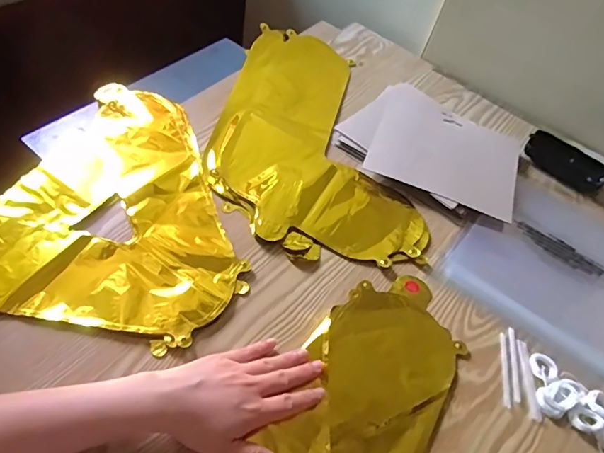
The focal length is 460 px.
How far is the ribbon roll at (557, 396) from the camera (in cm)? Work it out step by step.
Edge pixels: (543, 413), (578, 382)
Actual span ≈ 4.4 cm
Apparent span = √((578 - 543)² + (413 - 382)²) = 47 px
Distance from the camera = focal length · actual span / apparent span = 460 · 4.4 / 47 = 43.1 cm
